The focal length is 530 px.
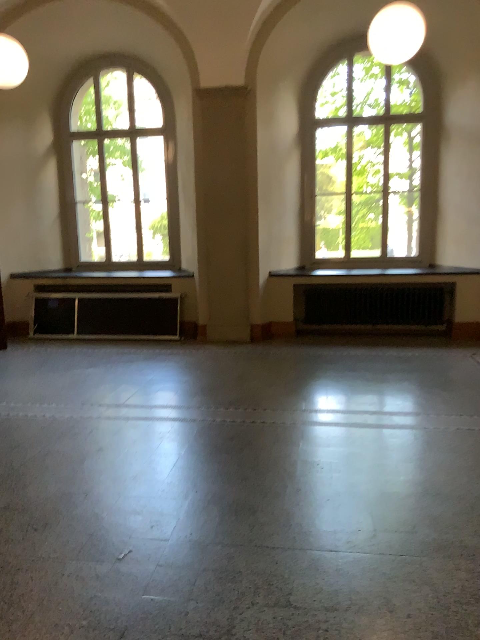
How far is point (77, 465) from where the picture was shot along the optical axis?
3404mm

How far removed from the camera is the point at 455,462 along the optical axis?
10.9ft

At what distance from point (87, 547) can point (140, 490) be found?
1.88 feet

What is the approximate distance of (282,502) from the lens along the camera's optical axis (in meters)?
2.90

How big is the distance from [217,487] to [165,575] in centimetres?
81

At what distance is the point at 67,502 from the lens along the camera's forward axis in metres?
2.93

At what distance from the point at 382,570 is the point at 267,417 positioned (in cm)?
198

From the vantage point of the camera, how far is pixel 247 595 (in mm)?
2178

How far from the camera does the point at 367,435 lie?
3811mm

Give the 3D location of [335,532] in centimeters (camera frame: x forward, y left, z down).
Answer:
(259, -47, 107)

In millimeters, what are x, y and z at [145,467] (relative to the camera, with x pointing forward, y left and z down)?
(3355, 593, 975)

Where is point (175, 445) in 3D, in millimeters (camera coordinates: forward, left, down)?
(3709, 446, 921)

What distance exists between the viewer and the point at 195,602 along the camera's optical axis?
7.02 feet

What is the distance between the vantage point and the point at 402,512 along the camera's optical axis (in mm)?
2758

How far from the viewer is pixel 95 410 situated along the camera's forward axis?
4.44 m
